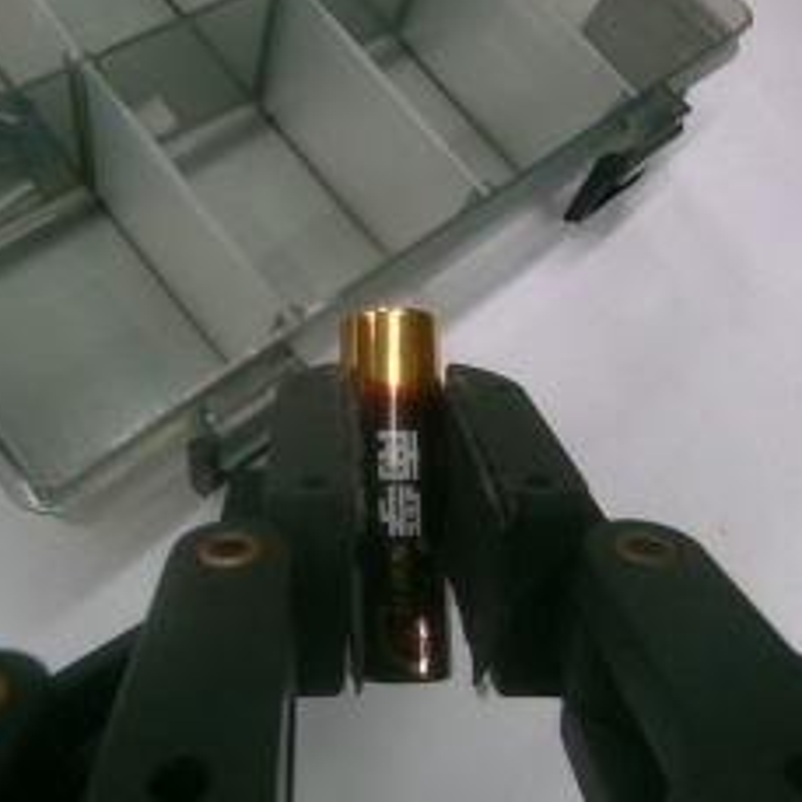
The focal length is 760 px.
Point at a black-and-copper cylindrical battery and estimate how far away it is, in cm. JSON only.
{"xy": [390, 341], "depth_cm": 9.7}
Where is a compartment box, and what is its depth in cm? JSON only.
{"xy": [264, 127], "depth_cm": 18.9}
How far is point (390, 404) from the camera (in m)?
0.10
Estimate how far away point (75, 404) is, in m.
0.16
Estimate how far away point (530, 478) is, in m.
0.08
